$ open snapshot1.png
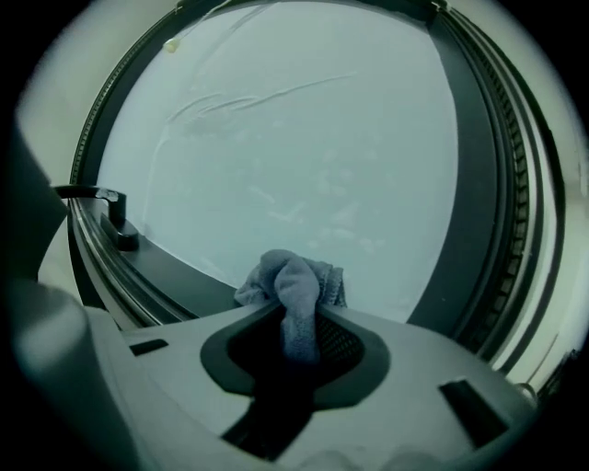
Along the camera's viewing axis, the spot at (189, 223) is 13.0 centimeters out.
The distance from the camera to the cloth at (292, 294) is 9.4 centimeters.
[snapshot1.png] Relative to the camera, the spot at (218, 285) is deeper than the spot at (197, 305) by 3.3 centimeters.
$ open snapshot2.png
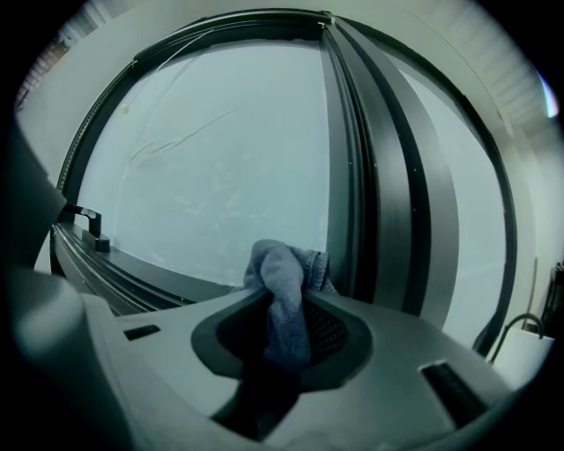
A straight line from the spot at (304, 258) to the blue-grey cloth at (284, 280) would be 2.7 centimeters long.
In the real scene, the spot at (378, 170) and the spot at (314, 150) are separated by 11.0 centimeters, point to point.
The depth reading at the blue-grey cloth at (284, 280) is 9.5 centimeters.
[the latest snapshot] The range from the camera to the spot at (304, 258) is 11.2 centimeters.
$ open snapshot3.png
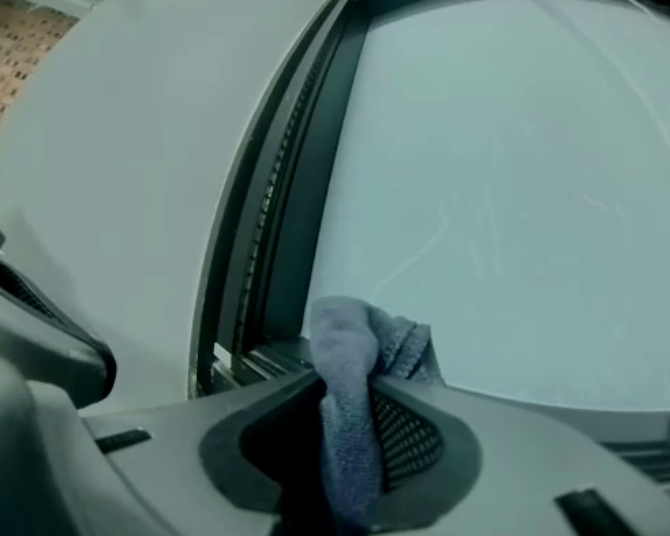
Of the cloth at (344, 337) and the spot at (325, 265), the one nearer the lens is the cloth at (344, 337).
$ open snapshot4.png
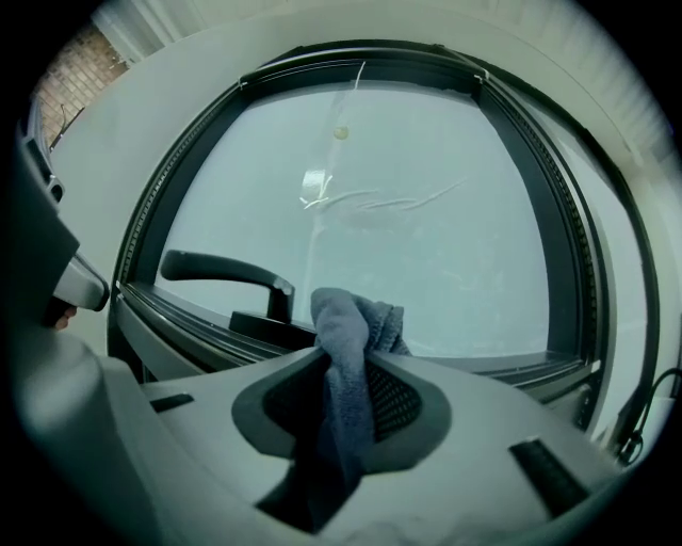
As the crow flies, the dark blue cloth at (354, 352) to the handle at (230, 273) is 8.6 centimeters.
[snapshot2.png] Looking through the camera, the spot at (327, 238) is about 15.4 centimeters away.
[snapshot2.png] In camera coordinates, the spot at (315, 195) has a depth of 16.0 centimeters.
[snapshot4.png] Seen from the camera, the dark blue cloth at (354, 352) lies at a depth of 9.2 centimeters.
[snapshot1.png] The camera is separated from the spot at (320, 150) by 11.0 centimeters.
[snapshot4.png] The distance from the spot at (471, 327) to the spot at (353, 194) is 24.1 centimeters.
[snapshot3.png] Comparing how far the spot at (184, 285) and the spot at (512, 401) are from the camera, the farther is the spot at (184, 285).
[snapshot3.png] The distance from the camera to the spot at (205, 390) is 18.7 centimeters.
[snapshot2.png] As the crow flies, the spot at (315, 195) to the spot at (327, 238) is 5.5 centimeters.
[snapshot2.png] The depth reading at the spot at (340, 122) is 12.7 centimeters.
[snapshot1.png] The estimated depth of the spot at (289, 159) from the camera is 11.3 centimeters.
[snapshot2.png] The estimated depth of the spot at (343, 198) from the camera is 12.1 centimeters.
